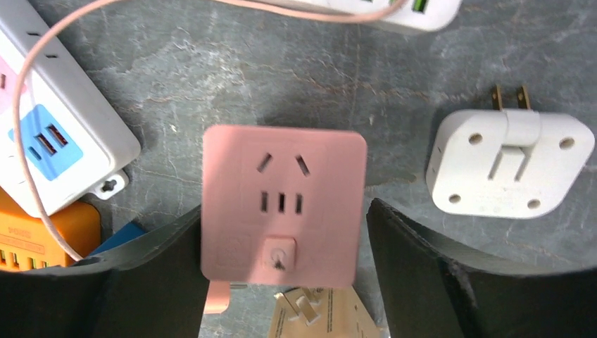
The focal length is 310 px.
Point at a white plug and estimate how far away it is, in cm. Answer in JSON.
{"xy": [510, 154], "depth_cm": 14.4}
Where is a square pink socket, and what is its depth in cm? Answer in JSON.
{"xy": [284, 172], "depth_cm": 10.7}
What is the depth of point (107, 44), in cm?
17.3
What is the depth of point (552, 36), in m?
0.146
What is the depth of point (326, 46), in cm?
16.0
